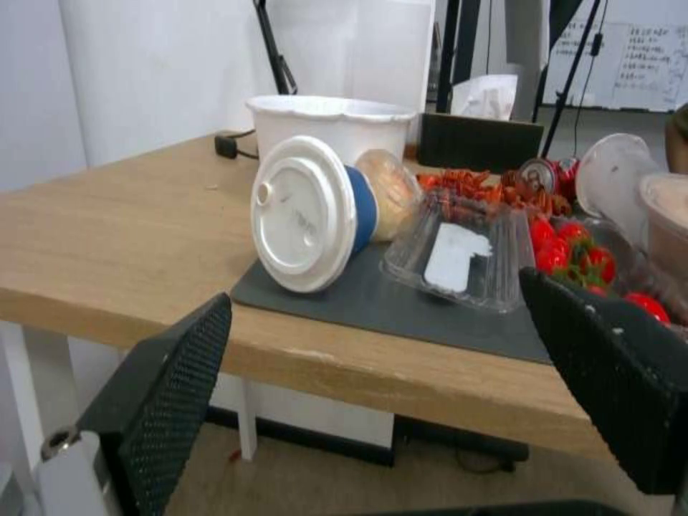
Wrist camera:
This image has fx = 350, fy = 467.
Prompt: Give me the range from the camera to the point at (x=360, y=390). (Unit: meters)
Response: 0.217

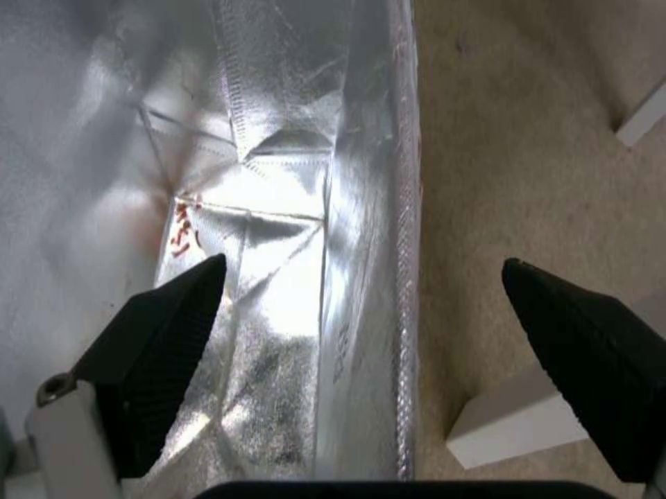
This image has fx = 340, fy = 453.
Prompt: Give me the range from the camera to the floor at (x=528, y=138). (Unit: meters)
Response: 0.544

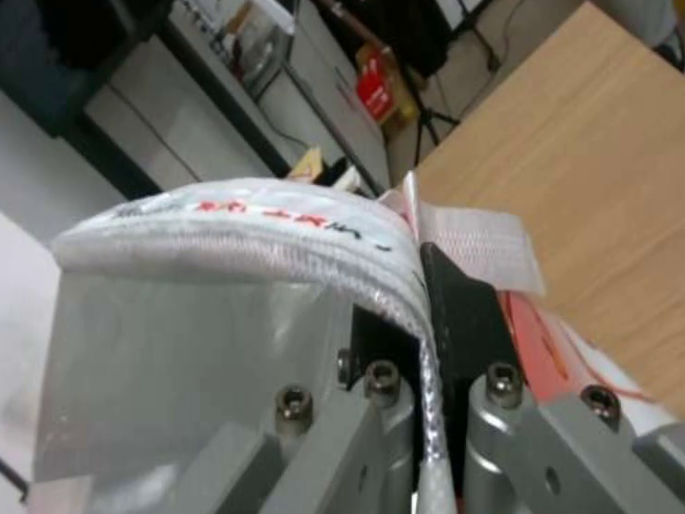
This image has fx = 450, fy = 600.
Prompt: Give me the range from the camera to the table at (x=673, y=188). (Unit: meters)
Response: 0.383

